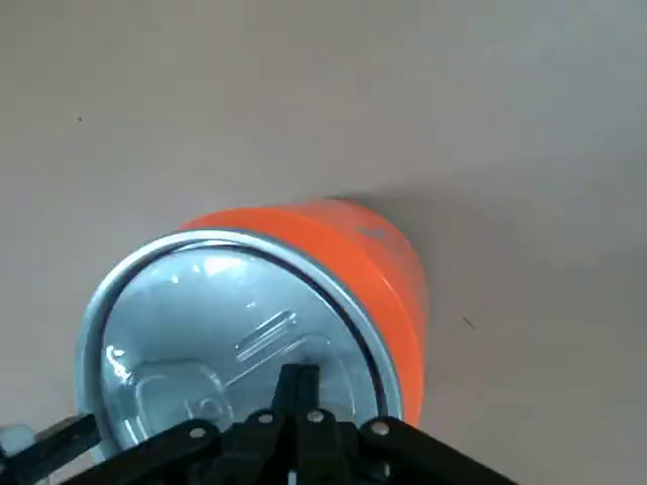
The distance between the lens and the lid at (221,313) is 16.6 centimetres.
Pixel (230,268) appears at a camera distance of 16.4 centimetres.
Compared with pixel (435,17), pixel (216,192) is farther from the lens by 7.1 centimetres.
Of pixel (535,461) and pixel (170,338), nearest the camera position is pixel (170,338).
